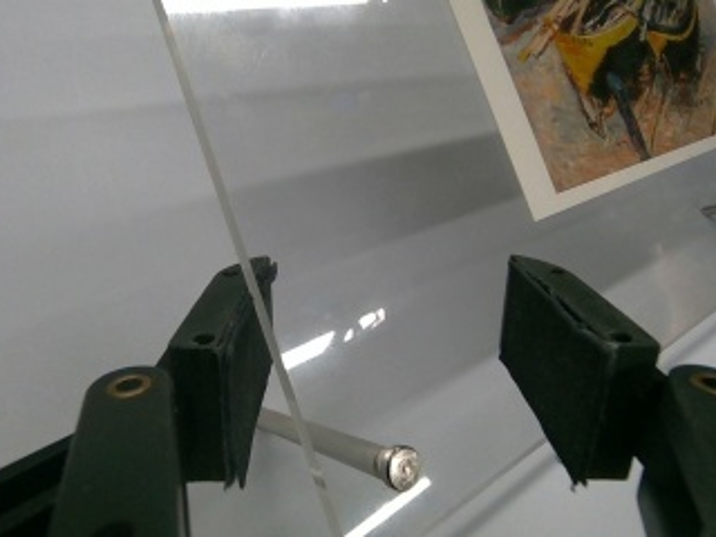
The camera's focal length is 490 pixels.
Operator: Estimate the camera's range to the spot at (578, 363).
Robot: Estimated at 79mm.
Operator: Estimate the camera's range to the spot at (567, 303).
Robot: Estimated at 84mm.
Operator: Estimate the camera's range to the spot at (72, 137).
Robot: Estimated at 187mm.
